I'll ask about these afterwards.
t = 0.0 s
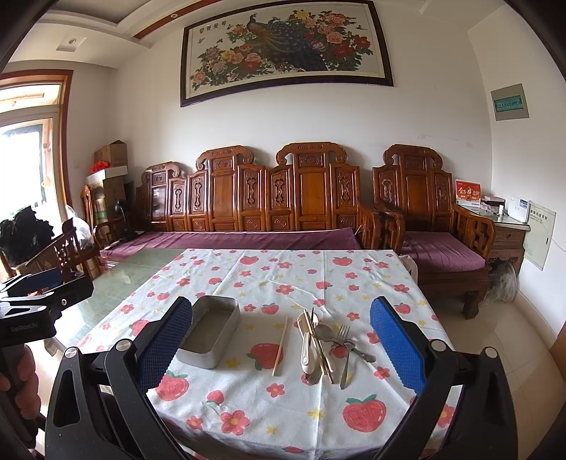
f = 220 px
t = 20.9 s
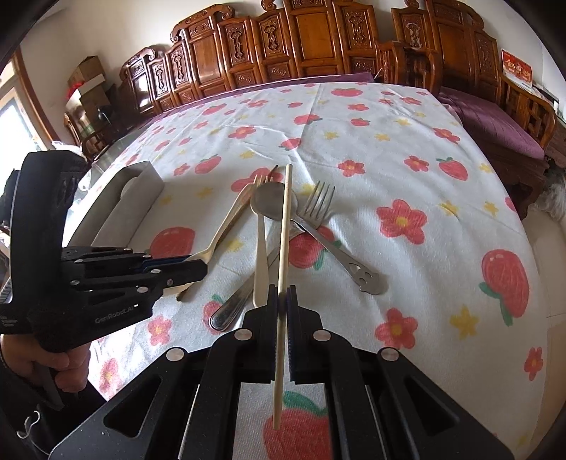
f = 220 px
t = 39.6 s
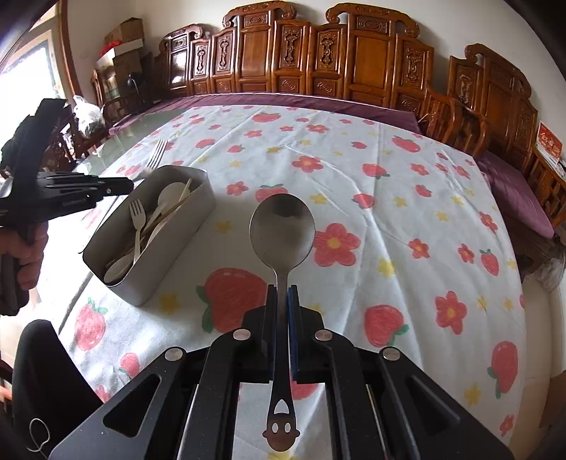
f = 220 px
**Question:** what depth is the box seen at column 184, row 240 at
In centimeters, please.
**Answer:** 27.2

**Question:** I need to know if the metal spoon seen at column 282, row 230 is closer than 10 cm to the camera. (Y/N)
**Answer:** N

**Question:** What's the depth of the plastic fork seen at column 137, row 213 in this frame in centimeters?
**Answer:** 28.6

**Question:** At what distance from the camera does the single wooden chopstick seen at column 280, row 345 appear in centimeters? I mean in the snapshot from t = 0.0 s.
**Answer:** 46.2

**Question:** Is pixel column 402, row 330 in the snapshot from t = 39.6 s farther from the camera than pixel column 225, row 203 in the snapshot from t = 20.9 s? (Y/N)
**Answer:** N

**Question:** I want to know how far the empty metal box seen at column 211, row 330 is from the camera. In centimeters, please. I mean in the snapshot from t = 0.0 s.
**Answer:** 51.3

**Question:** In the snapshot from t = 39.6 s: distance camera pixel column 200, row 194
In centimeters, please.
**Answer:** 27.6

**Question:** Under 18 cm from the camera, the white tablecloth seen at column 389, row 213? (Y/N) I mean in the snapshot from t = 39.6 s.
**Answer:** N

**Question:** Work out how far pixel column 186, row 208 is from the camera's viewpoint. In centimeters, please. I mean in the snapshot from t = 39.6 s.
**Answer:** 25.8

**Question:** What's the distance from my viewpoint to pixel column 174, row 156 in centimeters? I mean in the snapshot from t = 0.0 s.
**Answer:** 176.1

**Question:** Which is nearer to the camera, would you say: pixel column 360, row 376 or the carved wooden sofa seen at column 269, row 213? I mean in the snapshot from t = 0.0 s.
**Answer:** pixel column 360, row 376

